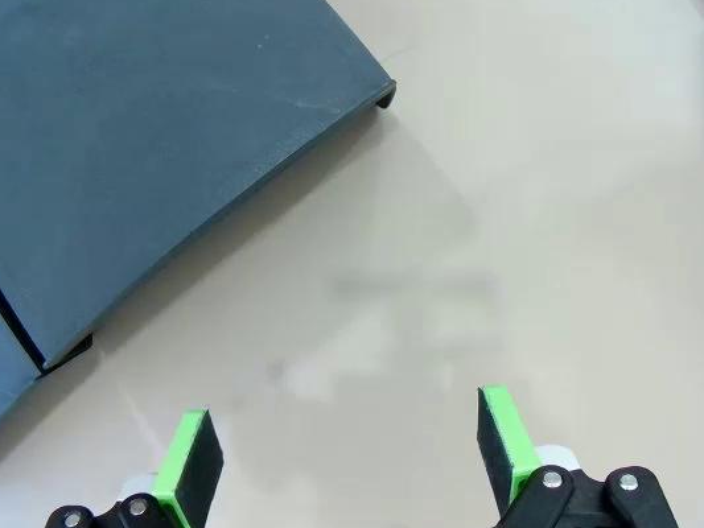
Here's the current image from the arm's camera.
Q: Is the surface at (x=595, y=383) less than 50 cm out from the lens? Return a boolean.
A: true
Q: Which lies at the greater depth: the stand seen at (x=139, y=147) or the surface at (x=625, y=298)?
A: the surface at (x=625, y=298)
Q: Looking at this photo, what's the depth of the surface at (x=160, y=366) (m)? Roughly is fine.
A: 0.26 m
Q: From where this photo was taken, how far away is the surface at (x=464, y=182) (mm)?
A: 246 mm
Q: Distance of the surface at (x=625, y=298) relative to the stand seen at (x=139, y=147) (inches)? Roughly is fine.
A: 10 in
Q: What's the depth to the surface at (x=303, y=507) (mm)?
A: 237 mm
